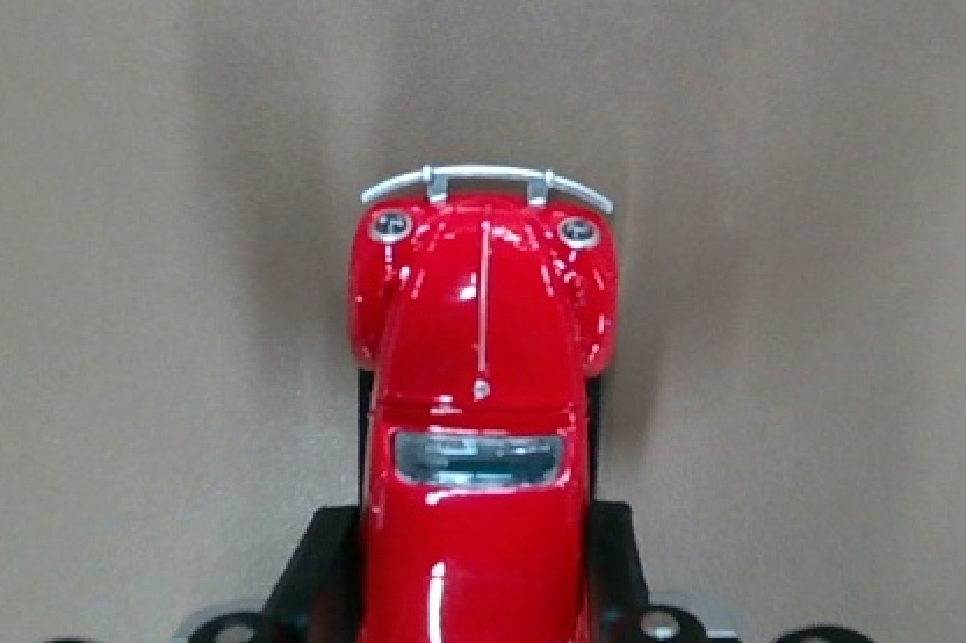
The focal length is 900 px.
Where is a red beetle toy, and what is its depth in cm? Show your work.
Pixel: (479, 286)
Endpoints: (363, 461), (593, 461)
Size in the image = 593 - 363 = 230 px
Actual size ~ 3.6 cm
Distance from the camera = focal length * actual size / size in the image = 900 * 3.6 / 230 = 14.1 cm
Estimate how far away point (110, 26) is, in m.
0.158
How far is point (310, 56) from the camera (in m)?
0.160
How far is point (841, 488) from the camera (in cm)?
17.7
